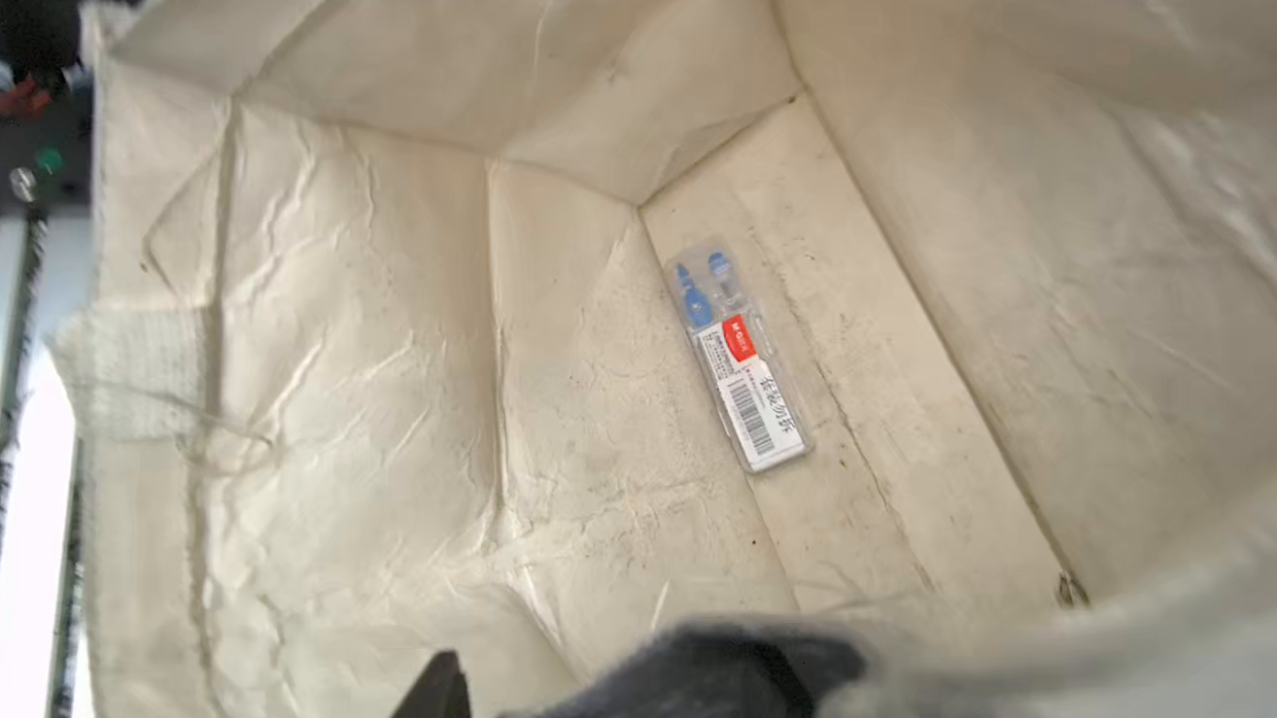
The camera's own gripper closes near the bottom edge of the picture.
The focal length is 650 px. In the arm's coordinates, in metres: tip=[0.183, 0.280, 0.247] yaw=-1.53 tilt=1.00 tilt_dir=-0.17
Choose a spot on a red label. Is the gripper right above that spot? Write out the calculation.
Red label: pixel (737, 334)
Spot straight below the gripper: (614, 697)
Gap right in the picture ~ 0.124 m
Gap up in the picture ~ 0.163 m
Picture right, in the arm's axes = (cos(yaw), sin(yaw)) = (cos(-1.53), sin(-1.53)) = (0.041, -0.999)
Picture up, in the arm's axes = (-sin(yaw), cos(yaw)) = (0.999, 0.041)
Move = gap right * picture right + gap up * picture up = 0.124 * (0.041, -0.999) + 0.163 * (0.999, 0.041) = (0.168, -0.117) m
Target = tip + move = (0.183, 0.280) + (0.168, -0.117) = (0.351, 0.163) m
Length of the move = sqrt(0.168**2 + (-0.117)**2) = 0.205 m
Lined up (within 0.02 m)? 0.205 >= 0.02, so no
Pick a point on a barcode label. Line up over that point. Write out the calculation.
Barcode label: pixel (742, 399)
Spot straight below the gripper: (614, 697)
Gap right in the picture ~ 0.130 m
Gap up in the picture ~ 0.133 m
Picture right, in the arm's axes = (cos(yaw), sin(yaw)) = (cos(-1.53), sin(-1.53)) = (0.041, -0.999)
Picture up, in the arm's axes = (-sin(yaw), cos(yaw)) = (0.999, 0.041)
Move = gap right * picture right + gap up * picture up = 0.130 * (0.041, -0.999) + 0.133 * (0.999, 0.041) = (0.138, -0.124) m
Target = tip + move = (0.183, 0.280) + (0.138, -0.124) = (0.321, 0.156) m
Length of the move = sqrt(0.138**2 + (-0.124)**2) = 0.186 m
Lined up to begin with (within 0.02 m)? 0.186 >= 0.02, so no
